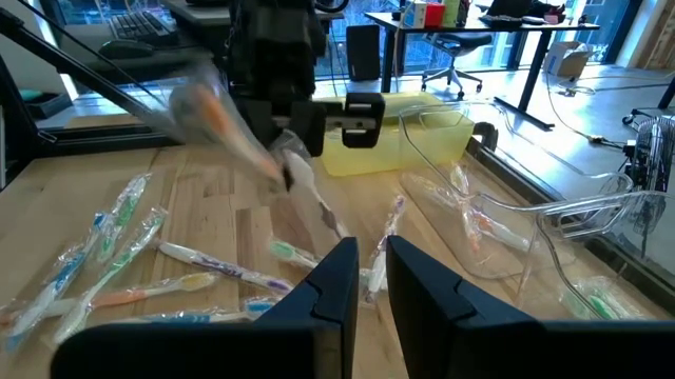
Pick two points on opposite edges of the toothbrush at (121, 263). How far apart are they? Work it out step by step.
Physical size ≈ 18.9 cm
Edge pixels: (56, 342), (165, 210)
Apparent size = √((165 − 56)² + (342 − 210)²) = 171 px
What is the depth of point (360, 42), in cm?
325.5
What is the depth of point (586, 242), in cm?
40.9
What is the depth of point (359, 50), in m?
3.288
